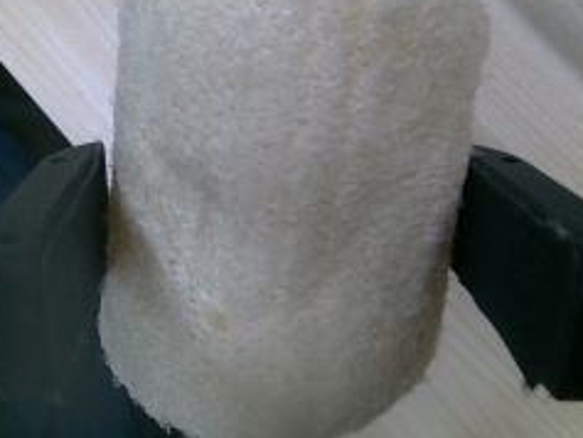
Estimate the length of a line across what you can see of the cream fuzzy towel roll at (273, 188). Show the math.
True span ≈ 5.3 cm
Endpoints: (115, 178), (456, 201)
Span in pixels = sqrt((456 - 115)^2 + (201 - 178)^2) = 342 px
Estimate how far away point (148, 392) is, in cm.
8.7
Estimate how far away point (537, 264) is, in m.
0.07
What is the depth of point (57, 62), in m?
0.26
